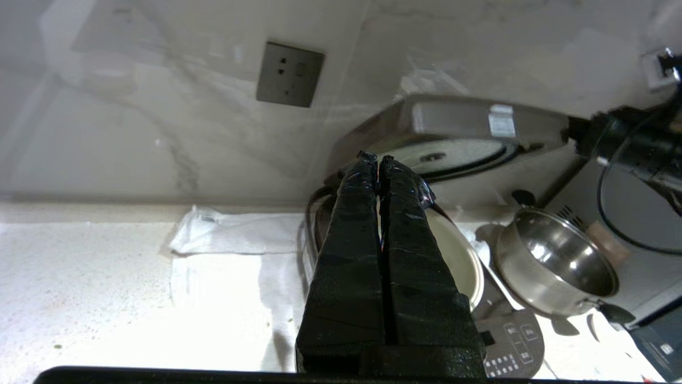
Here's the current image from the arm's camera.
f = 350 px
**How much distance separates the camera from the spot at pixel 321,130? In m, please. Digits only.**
0.621

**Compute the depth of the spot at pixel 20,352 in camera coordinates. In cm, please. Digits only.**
42.5

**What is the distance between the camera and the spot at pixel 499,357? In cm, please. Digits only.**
39.6

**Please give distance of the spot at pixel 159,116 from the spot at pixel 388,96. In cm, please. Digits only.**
36.9

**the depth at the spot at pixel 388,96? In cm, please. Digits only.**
61.2

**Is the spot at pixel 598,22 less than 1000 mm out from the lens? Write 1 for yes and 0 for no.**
1

